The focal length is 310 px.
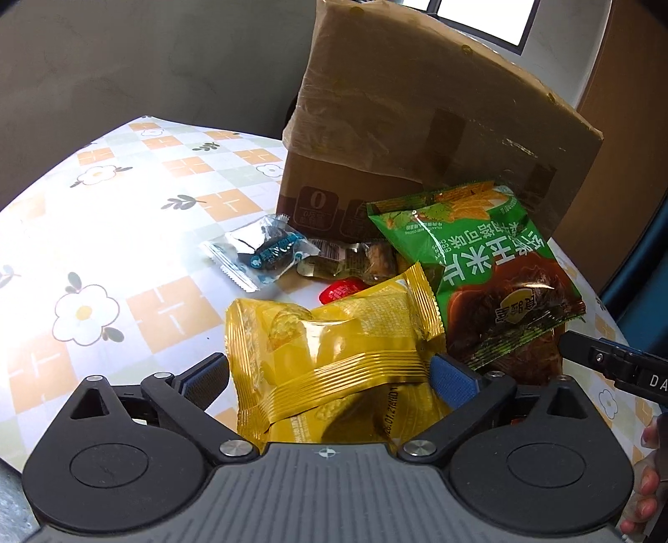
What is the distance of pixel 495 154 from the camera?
22.1 centimetres

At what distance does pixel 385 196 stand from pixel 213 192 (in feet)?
0.613

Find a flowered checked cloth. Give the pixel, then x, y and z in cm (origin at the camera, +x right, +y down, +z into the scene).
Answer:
[125, 234], at (-18.6, -4.0, 23.0)

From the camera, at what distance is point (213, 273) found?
0.746 ft

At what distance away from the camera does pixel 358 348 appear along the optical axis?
11.3cm

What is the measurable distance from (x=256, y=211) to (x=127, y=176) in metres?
0.179

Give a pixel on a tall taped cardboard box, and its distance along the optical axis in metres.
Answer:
[418,138], 0.221 metres

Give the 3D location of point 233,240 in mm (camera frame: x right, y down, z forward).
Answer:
(-83, -33, 249)

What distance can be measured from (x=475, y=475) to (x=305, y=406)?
67 millimetres

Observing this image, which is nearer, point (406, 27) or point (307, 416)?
point (307, 416)

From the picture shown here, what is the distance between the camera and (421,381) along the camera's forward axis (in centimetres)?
11.4

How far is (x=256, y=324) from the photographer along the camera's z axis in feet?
0.422

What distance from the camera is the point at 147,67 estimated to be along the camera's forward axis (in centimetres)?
69.8

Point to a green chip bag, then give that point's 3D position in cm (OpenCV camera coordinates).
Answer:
[493, 267], at (8.8, -0.6, 15.2)

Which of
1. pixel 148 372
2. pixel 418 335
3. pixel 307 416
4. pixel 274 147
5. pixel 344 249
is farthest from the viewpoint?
pixel 274 147

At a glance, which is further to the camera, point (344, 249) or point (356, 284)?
point (344, 249)

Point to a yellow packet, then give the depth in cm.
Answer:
(334, 347), 11.3 cm

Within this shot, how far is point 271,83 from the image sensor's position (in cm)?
117.5

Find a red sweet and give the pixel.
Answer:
[340, 288]

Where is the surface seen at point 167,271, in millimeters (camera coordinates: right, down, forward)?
(-128, -6, 215)

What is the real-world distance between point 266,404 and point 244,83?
52.71 inches

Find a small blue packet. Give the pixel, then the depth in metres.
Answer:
(263, 255), 0.223 metres

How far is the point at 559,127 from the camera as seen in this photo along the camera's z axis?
191 mm
